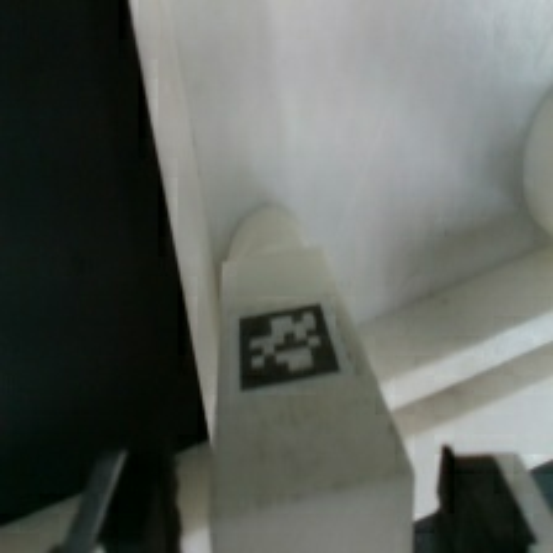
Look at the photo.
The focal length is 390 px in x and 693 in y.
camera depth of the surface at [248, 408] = 0.072 m
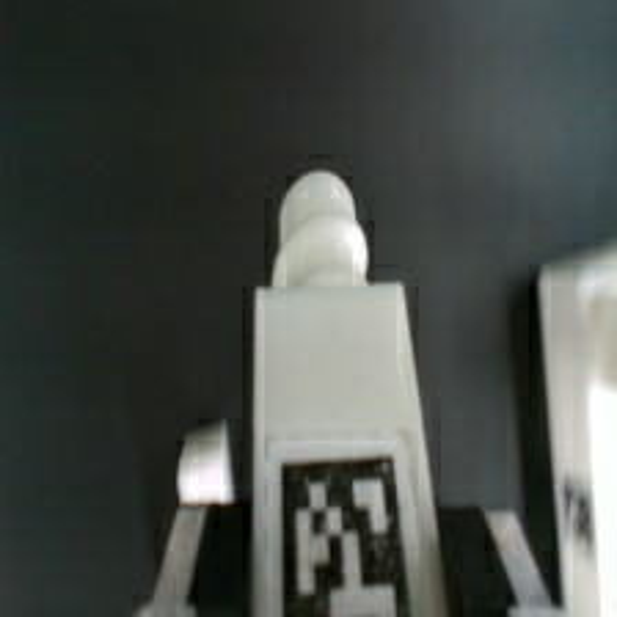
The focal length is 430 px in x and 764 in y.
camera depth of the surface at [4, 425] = 0.211 m
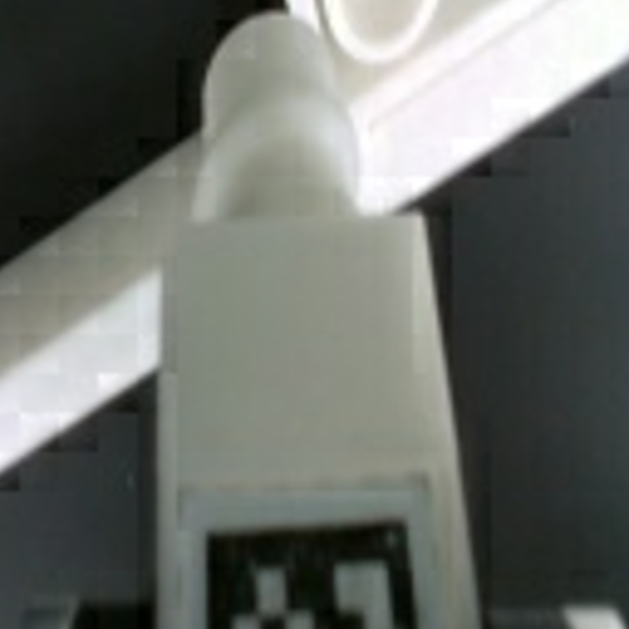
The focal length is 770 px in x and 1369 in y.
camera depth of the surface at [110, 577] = 0.328 m
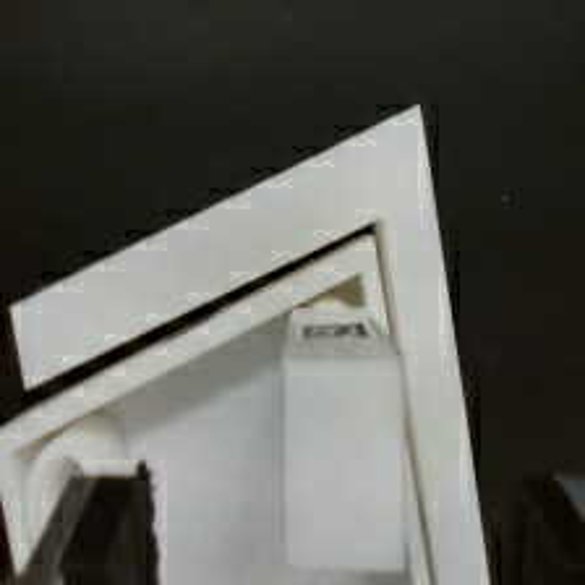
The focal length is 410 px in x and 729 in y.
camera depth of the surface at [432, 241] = 0.160 m
